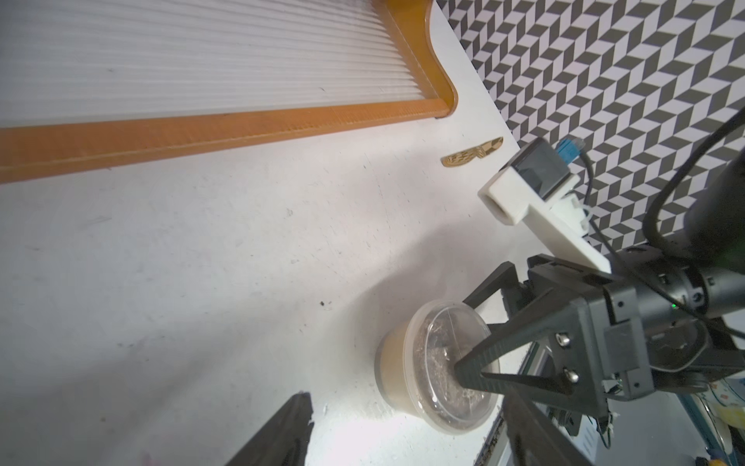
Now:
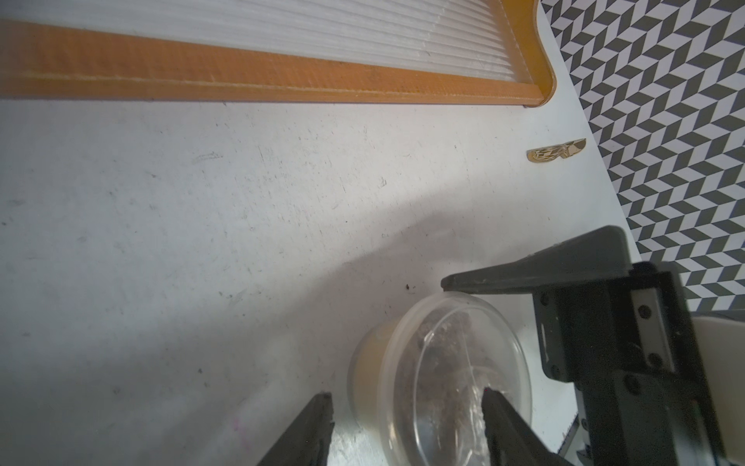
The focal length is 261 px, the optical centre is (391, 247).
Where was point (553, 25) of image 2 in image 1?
[463, 37]
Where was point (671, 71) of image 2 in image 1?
[564, 69]
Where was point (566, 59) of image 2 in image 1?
[478, 67]
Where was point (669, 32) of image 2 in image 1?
[558, 35]
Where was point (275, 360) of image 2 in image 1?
[183, 394]
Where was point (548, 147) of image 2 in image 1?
[463, 151]
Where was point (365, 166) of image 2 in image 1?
[269, 201]
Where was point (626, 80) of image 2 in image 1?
[531, 80]
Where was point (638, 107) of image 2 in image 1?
[545, 103]
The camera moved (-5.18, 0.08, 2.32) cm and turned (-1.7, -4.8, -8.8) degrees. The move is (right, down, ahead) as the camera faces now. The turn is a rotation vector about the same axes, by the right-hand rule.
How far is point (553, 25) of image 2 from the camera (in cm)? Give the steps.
Match in image 1: (463, 37)
Lens distortion: small, but non-square pixels can throw off triangulation
Depth by eye ≈ 55.0 cm
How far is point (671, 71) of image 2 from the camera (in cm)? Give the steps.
Match in image 1: (564, 69)
Lens distortion: small, but non-square pixels can throw off triangulation
Depth by eye ≈ 43.7 cm
